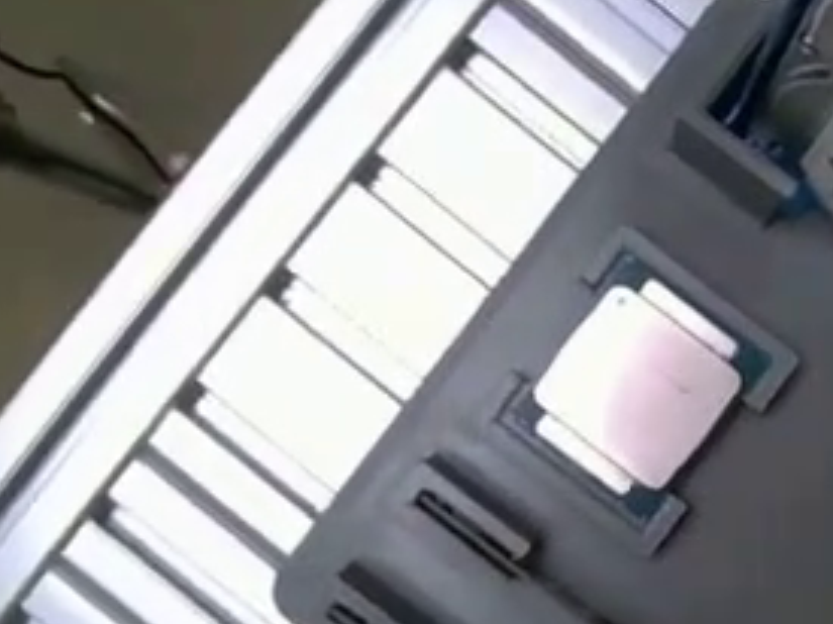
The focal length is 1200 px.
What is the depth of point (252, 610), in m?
0.330
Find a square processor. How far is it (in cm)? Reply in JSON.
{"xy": [637, 383], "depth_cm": 30.3}
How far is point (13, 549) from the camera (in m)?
0.330
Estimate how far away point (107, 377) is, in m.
0.330
